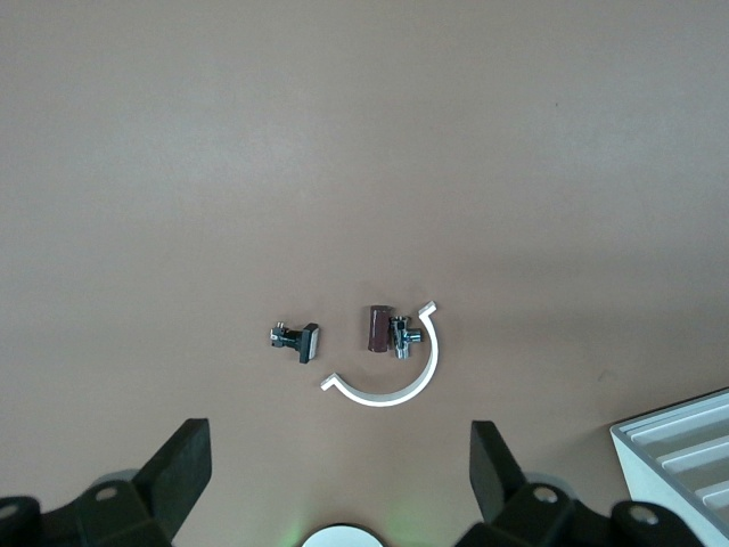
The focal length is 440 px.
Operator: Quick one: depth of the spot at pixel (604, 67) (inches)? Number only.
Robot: 22.0
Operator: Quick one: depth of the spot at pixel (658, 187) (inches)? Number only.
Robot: 23.0
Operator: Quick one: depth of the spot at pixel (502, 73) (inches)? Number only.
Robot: 22.2
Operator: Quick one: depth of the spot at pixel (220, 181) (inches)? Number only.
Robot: 23.4
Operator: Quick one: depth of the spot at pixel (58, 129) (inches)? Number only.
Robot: 23.1
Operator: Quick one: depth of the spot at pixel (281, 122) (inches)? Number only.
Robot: 22.8
